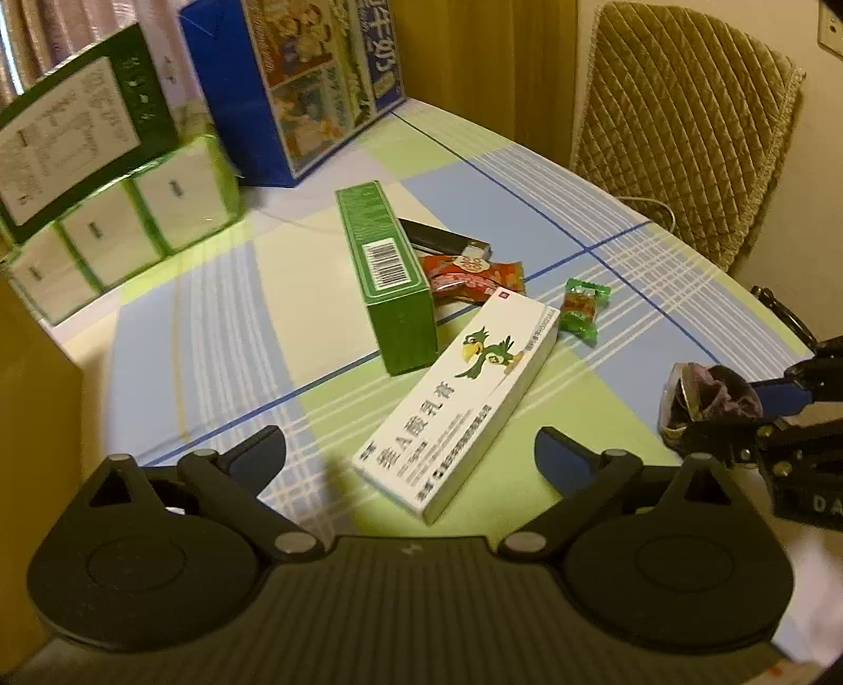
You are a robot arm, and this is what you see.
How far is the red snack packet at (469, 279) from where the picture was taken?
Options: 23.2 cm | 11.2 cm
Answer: 23.2 cm
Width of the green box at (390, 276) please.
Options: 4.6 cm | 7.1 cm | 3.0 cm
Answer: 3.0 cm
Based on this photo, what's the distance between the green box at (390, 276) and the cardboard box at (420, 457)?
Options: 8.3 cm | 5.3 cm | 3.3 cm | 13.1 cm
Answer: 8.3 cm
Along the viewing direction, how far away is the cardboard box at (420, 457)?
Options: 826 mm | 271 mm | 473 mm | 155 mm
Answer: 155 mm
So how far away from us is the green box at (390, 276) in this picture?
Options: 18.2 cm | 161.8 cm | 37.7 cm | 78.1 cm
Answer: 18.2 cm
